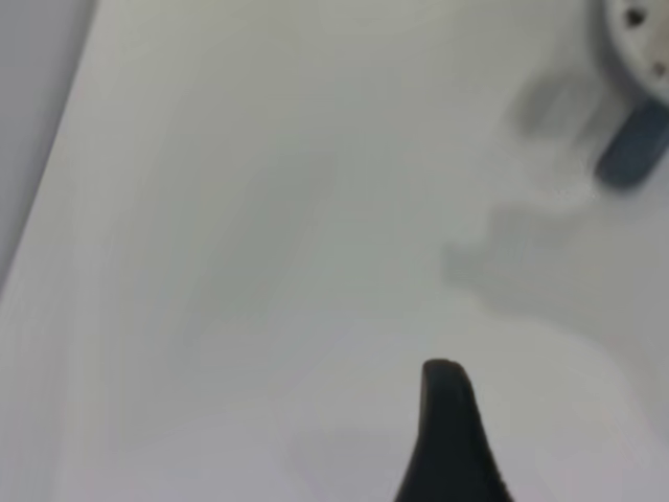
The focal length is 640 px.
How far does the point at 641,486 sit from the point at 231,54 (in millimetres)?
322

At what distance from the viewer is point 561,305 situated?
1.077 feet

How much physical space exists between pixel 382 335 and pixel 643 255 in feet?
0.469

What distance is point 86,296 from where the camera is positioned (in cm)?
44.7

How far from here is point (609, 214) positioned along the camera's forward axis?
31.0cm

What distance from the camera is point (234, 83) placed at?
37.1 cm

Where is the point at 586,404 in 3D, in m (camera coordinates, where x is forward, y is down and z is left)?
(0.335, 0.076, -0.127)

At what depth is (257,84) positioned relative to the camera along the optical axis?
0.366m

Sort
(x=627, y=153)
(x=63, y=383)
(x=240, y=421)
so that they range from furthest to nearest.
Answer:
(x=63, y=383) → (x=240, y=421) → (x=627, y=153)

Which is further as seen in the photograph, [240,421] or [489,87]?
[240,421]

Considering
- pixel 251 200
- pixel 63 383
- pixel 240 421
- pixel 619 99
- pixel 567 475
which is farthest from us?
pixel 63 383

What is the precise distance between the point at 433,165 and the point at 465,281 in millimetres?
65

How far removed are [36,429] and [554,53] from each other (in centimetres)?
44.5

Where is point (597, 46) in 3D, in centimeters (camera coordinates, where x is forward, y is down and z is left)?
(29.7, -9.8, -11.7)

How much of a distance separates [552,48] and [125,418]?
362 mm

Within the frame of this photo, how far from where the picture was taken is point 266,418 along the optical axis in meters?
0.414

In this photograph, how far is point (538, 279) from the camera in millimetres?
330

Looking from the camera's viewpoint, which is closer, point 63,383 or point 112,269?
point 112,269

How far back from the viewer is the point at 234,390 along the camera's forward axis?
1.373ft

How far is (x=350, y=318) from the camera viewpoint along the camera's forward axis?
37.5cm

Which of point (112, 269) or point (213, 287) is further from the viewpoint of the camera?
point (112, 269)

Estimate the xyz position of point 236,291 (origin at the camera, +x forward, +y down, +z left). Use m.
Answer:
(0.400, 0.020, 0.066)

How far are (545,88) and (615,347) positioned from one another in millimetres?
133
